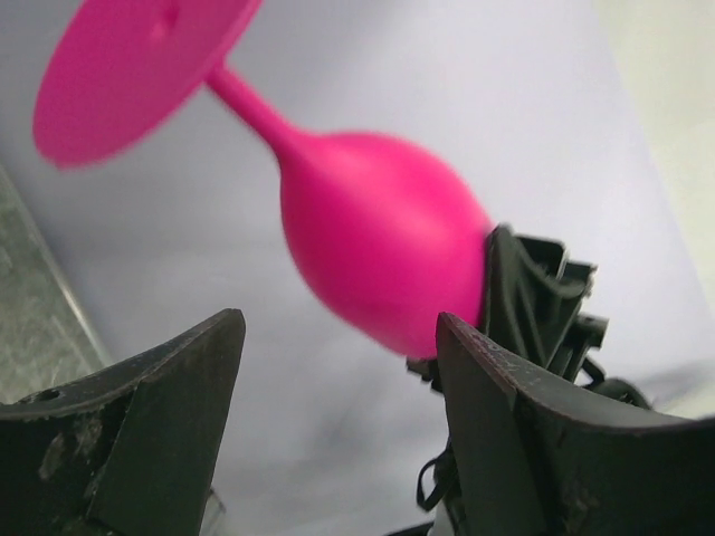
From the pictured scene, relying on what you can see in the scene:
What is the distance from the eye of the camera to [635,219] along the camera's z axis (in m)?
0.641

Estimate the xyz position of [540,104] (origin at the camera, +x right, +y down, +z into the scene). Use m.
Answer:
(0.263, -0.239, 0.622)

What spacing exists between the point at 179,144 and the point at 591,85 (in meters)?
0.609

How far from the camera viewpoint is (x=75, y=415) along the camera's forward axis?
0.216ft

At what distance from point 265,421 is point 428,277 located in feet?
1.962

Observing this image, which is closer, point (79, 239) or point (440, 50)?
point (440, 50)

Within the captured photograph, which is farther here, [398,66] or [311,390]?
[311,390]

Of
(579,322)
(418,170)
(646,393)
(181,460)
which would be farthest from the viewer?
(646,393)

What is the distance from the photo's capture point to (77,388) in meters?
0.085

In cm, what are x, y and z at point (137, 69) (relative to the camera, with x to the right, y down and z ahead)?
(-4.8, -4.4, 9.5)

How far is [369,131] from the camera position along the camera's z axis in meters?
0.638

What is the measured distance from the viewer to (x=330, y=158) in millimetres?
144

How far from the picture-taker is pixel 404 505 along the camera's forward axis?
0.685 metres

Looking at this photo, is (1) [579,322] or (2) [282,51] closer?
(1) [579,322]

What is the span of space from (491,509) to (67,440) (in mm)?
88

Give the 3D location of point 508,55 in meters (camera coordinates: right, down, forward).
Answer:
(0.216, -0.306, 0.615)

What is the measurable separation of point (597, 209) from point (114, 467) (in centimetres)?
70.0

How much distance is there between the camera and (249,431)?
692mm

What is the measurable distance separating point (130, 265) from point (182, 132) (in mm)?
223

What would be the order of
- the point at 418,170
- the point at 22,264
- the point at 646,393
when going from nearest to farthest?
the point at 418,170
the point at 22,264
the point at 646,393

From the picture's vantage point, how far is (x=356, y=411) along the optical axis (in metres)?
0.674

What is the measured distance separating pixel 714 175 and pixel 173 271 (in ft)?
2.765

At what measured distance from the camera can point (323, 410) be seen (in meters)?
0.678
